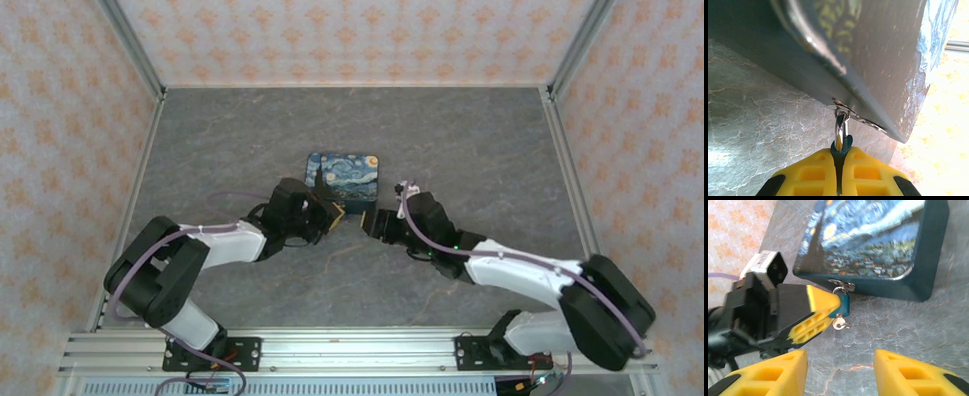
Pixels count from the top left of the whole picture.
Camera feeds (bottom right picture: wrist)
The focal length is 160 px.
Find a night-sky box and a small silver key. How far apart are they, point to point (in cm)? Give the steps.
Night-sky box: pixel (871, 245), depth: about 15.0 cm
Small silver key: pixel (839, 321), depth: about 18.1 cm
Difference in the image plane: about 8.3 cm
Depth difference = 18.1 - 15.0 = 3.1 cm
Total distance = sqrt(difference in the image plane^2 + depth difference^2) = sqrt(8.3^2 + 3.1^2) = 8.9 cm
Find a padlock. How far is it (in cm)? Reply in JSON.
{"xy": [844, 305], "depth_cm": 18.2}
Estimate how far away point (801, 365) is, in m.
0.08
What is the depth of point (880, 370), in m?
0.08
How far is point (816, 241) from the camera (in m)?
0.21
